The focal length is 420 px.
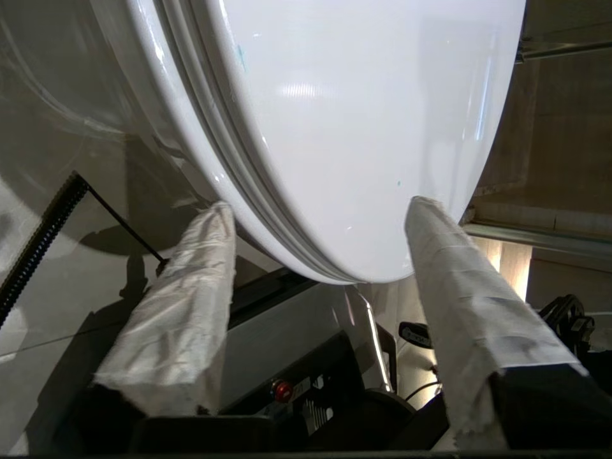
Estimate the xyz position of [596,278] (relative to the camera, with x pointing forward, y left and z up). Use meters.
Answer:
(1.133, -0.760, -0.130)

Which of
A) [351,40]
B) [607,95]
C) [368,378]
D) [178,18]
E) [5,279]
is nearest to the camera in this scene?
[178,18]

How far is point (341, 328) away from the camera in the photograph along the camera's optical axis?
0.62m

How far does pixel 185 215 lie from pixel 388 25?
520 millimetres

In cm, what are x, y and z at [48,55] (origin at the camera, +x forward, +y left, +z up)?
(50.2, 32.0, 21.7)

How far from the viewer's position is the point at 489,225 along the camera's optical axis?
127.6 cm

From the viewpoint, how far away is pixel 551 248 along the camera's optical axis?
3.771 feet

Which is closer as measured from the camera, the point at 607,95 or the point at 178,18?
the point at 178,18

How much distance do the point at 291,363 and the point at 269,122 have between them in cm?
41.5

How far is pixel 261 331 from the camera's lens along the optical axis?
49.8cm

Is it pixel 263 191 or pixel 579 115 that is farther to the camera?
pixel 579 115

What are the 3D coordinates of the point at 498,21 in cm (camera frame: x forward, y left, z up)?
(36.6, -16.3, 17.7)

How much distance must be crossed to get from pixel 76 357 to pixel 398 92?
58.6cm

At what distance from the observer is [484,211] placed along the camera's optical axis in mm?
1305

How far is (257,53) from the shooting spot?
0.19 metres

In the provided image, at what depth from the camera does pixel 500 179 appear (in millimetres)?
1517

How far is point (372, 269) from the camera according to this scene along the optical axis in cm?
29.0

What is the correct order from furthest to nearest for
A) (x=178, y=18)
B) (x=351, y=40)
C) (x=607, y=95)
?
(x=607, y=95) → (x=351, y=40) → (x=178, y=18)

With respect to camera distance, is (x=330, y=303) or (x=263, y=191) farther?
(x=330, y=303)

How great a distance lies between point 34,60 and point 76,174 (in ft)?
0.49

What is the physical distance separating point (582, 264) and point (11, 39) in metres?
1.31

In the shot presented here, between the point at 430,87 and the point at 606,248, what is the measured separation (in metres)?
1.02

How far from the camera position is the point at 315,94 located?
22.1 centimetres
